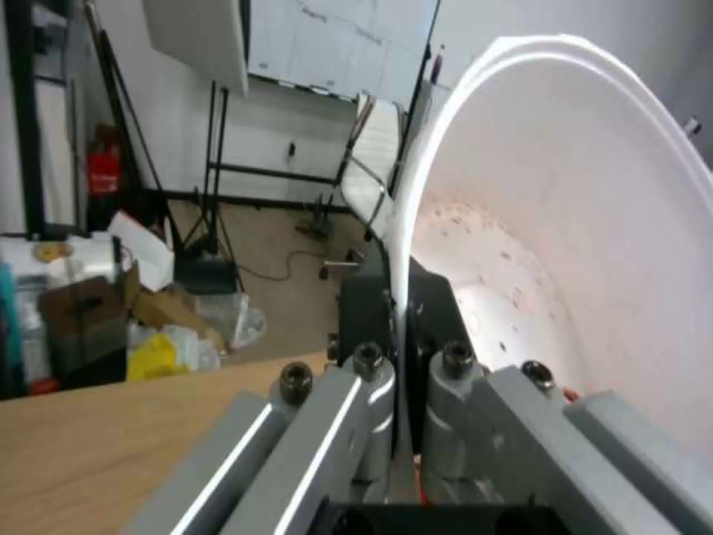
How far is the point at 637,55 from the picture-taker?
3.88m

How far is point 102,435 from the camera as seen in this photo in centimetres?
50.9

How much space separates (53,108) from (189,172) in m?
1.50

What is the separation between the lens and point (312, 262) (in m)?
2.84

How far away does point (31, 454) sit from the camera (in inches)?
18.27

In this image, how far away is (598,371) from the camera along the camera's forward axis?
22.4 cm

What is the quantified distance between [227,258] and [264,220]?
2.606 ft

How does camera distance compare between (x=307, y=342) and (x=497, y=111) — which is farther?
(x=307, y=342)

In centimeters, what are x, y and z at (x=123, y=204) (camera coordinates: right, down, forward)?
(-142.8, -28.7, 220.3)

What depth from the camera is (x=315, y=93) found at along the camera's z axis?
9.057ft

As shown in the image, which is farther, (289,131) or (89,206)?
(289,131)

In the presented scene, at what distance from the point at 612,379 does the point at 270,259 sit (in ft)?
8.48

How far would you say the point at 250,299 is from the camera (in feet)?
7.52

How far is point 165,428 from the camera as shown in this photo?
1.797 feet

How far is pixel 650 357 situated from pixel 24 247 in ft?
4.04

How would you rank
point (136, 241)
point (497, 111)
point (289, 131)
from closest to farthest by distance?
point (497, 111)
point (136, 241)
point (289, 131)

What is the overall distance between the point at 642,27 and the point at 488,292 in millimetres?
4924

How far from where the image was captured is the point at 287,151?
122.86 inches

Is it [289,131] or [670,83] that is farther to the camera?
[670,83]

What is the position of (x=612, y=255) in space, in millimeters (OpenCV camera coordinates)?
(162, -5, 226)

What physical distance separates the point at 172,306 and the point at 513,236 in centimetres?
174.7

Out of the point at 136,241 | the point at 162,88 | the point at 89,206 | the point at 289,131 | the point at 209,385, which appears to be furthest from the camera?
the point at 289,131

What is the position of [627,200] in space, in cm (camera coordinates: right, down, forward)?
(16.3, -3.0, 21.6)
